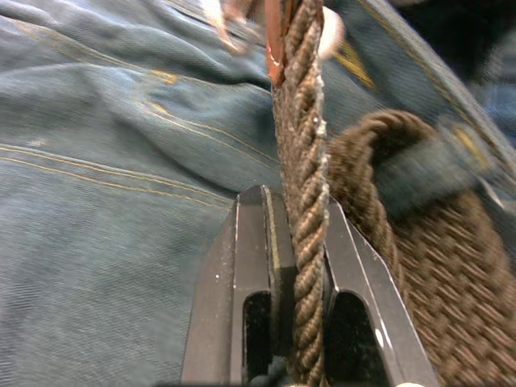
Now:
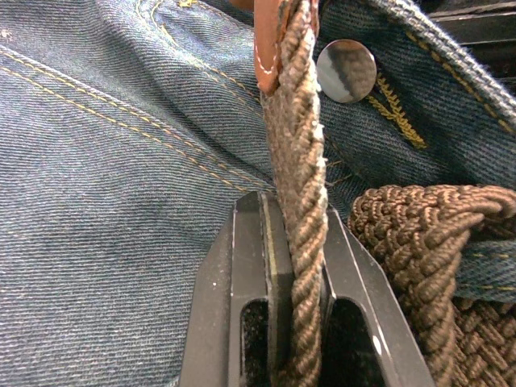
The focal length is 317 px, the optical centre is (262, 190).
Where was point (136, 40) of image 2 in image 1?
[138, 119]
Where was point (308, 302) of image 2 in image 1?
moved
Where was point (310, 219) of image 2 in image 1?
moved
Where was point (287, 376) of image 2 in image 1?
on the gripper
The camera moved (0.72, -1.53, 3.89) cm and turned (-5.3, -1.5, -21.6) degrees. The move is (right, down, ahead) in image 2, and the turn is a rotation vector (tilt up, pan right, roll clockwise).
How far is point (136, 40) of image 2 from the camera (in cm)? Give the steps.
In image 1: (138, 119)
Lens distortion: small
With the camera's turn undone = (138, 119) rotated by (5.3, 1.5, 21.6) degrees = (185, 48)
Parallax in x = 185 - 136 = 49 px
Pixels from centre = 185 - 262 = -77 px
Depth = (focal length · move right - pixels from centre · move ahead) / parallax = (317 · 0.72 - (-77) · 3.89) / 49 = (228.24 - (-299.53)) / 49 = 527.77 / 49 = 10.8 cm
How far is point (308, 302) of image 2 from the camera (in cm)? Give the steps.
In image 1: it moved, so can't triangulate
Depth ≈ 5.6 cm
